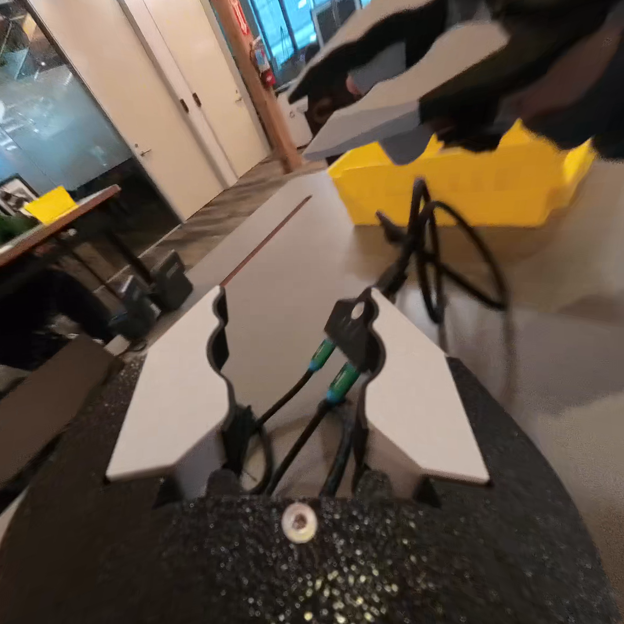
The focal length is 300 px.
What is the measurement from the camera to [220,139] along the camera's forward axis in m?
4.377

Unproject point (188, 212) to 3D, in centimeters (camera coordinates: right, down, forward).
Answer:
(-174.9, -140.4, 408.3)

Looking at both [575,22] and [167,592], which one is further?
[575,22]

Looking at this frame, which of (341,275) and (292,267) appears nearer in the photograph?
(341,275)

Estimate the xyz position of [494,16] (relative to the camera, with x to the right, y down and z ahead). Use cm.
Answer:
(8.3, -13.6, 14.4)

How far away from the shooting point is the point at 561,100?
0.597 ft

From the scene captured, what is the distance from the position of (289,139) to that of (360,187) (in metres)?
3.680

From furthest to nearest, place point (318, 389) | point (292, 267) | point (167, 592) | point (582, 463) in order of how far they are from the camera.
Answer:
point (292, 267) > point (318, 389) > point (582, 463) > point (167, 592)

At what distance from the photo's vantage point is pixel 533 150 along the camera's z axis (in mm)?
299

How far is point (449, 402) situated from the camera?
7.8cm

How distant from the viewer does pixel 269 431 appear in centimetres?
28.2

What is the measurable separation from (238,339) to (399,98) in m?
0.332

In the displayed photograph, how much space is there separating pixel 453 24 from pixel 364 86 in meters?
0.053

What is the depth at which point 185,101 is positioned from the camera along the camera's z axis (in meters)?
3.865

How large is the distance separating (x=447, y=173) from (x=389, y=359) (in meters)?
0.350

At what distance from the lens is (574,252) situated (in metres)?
0.309

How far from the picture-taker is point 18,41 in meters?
2.650

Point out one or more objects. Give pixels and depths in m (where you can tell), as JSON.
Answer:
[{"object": "yellow plastic bin", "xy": [458, 191], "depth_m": 0.372}, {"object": "small dark switch box", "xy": [349, 326], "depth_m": 0.252}, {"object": "coiled black cable", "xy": [454, 256]}]
